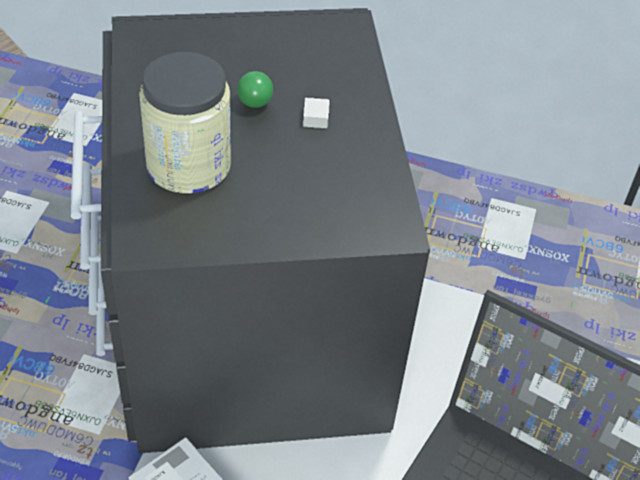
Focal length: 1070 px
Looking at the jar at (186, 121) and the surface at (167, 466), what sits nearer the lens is the jar at (186, 121).
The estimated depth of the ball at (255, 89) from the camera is 118 cm.
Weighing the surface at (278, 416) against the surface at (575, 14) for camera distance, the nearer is the surface at (278, 416).
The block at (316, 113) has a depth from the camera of 118 cm.
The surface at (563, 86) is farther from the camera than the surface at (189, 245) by 194 cm.
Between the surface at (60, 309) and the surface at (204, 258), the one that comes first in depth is the surface at (204, 258).
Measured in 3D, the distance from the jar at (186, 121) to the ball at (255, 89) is 16 cm.
